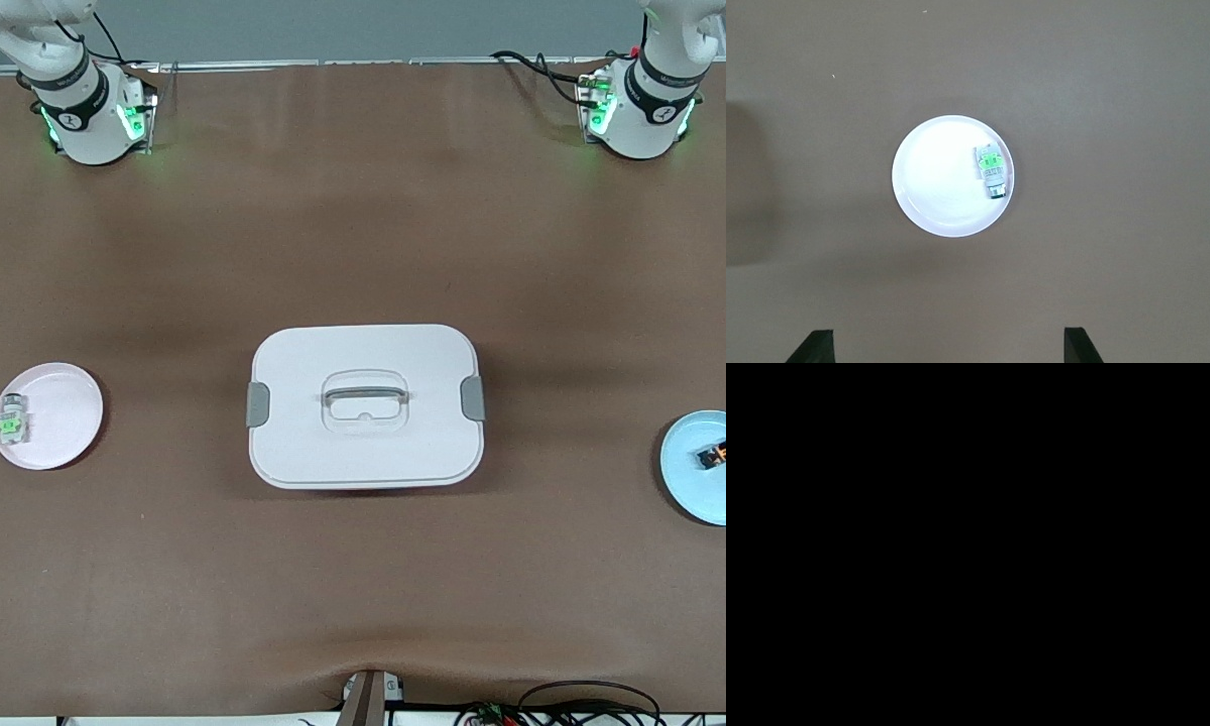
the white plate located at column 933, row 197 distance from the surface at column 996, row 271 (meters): 0.155
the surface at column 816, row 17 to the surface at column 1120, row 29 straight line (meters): 0.452
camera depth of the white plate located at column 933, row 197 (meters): 0.608
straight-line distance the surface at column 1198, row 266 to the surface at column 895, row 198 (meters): 0.496
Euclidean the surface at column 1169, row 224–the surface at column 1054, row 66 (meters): 0.305
